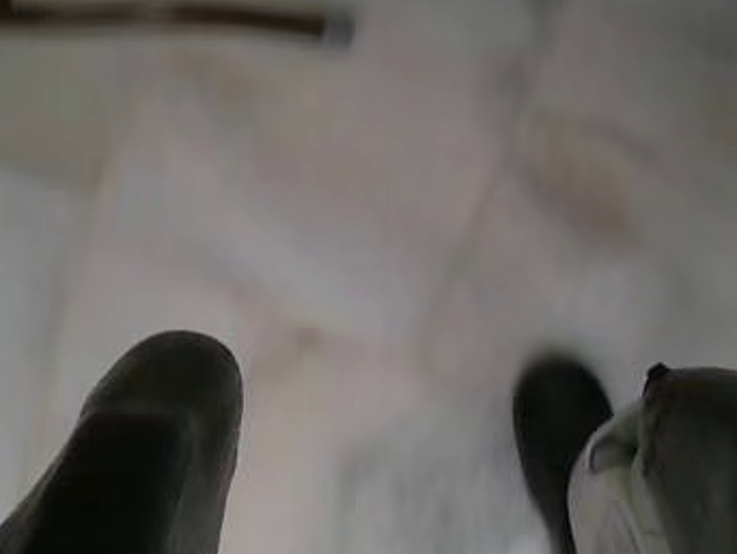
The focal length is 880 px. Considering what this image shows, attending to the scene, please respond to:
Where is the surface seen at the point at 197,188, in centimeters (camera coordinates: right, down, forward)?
(-12.4, -6.4, 63.8)

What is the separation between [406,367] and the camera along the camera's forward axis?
627 mm

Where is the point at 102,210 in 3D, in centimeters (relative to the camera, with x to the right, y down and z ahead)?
(-19.5, -4.9, 64.3)

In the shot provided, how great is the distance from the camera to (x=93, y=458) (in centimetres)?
6.9

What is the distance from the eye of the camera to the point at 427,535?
62.3 cm

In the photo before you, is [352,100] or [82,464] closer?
[82,464]

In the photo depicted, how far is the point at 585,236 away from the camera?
620mm

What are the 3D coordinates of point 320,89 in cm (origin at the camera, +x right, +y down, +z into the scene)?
(-3.5, -13.5, 63.5)

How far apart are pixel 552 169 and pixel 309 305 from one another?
198 mm

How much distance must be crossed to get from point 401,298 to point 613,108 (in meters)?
0.200

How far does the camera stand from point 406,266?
629 millimetres

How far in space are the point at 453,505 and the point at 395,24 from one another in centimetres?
34.6

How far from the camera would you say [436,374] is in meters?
0.626

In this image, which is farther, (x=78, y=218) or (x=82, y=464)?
(x=78, y=218)

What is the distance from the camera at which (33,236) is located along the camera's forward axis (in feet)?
2.124

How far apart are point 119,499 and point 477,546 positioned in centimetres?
58.9

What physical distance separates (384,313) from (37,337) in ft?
0.843

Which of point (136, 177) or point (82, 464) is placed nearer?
point (82, 464)

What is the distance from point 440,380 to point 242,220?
18.3 centimetres

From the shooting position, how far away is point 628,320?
0.616m

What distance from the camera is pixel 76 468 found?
0.223ft
